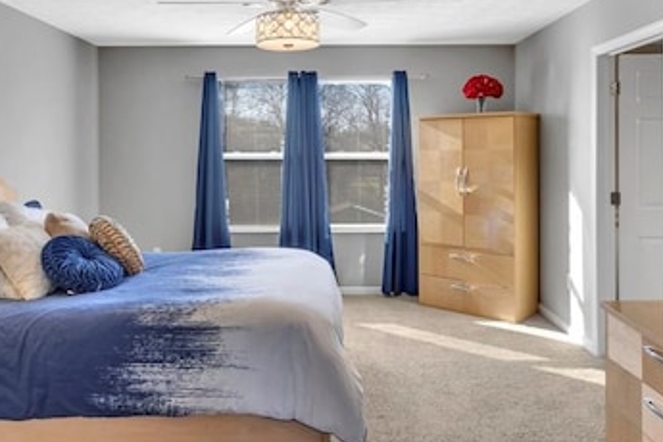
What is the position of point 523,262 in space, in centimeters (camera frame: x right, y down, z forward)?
(160, 33, 543)

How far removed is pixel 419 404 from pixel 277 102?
349 centimetres

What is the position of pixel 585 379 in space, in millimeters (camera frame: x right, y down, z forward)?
(1540, 949, 4028)

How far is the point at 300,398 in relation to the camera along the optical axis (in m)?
2.73

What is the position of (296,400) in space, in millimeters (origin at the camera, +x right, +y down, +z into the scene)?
(-143, 730, 2735)

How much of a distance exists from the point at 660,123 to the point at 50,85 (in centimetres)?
450

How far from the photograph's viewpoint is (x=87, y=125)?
5800 millimetres

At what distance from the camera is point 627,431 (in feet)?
9.39

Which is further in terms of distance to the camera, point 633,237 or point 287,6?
point 633,237

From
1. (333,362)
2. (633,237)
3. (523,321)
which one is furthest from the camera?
(523,321)

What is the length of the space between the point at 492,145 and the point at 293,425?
3.32 m

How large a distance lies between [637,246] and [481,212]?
139 cm

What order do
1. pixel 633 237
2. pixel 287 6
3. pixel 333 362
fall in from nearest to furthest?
pixel 333 362 < pixel 287 6 < pixel 633 237

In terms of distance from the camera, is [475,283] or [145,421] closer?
[145,421]

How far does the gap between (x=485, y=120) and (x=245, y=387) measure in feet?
11.4

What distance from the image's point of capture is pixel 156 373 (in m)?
2.75

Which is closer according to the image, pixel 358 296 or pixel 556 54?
pixel 556 54

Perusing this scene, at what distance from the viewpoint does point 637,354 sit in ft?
8.99

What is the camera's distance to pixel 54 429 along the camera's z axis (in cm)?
281

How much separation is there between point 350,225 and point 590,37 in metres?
2.89

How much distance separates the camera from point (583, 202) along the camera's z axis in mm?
4586

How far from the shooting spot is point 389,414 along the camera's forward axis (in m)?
3.52

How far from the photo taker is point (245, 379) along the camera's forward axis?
2745 millimetres
